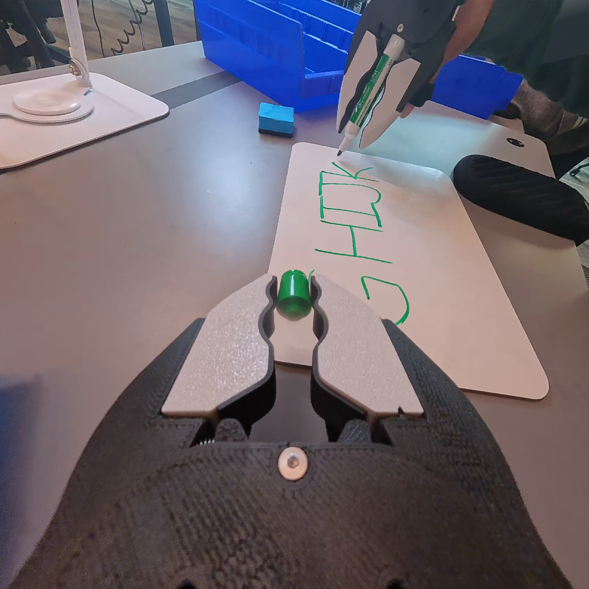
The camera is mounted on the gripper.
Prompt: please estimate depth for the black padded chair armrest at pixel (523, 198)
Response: Approx. 31.7 centimeters.

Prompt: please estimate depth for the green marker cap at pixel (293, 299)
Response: Approx. 12.1 centimeters.

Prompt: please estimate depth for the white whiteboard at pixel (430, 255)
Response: Approx. 25.7 centimeters.

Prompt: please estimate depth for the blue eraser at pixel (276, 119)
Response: Approx. 33.7 centimeters.

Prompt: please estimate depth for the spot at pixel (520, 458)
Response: Approx. 15.9 centimeters.

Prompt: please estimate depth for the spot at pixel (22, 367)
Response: Approx. 14.5 centimeters.

